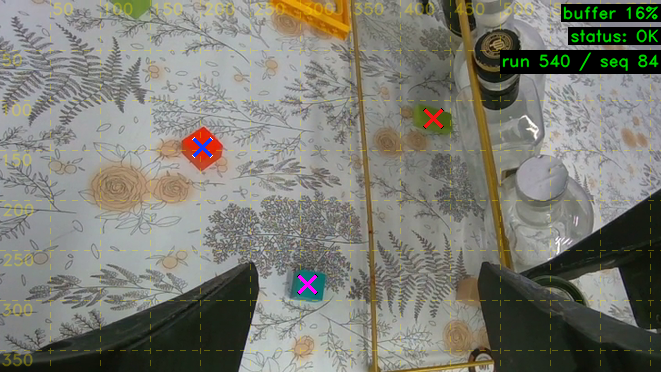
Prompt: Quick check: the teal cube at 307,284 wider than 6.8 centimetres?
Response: no

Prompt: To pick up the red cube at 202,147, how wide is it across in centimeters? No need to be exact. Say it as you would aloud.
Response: three centimetres

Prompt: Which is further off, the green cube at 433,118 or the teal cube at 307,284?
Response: the green cube

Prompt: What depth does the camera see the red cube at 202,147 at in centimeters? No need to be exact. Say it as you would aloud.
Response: thirty-five centimetres

